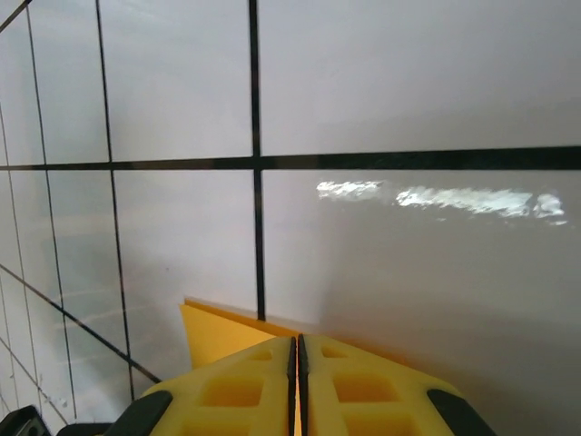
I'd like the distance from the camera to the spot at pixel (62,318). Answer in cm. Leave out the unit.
25.3
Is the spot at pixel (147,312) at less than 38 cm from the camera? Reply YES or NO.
YES
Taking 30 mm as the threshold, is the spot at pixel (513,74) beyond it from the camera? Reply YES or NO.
YES
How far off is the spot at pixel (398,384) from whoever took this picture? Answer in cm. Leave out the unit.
6.4
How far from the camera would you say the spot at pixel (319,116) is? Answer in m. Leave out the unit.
0.089
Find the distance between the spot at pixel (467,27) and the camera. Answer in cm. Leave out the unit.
6.6
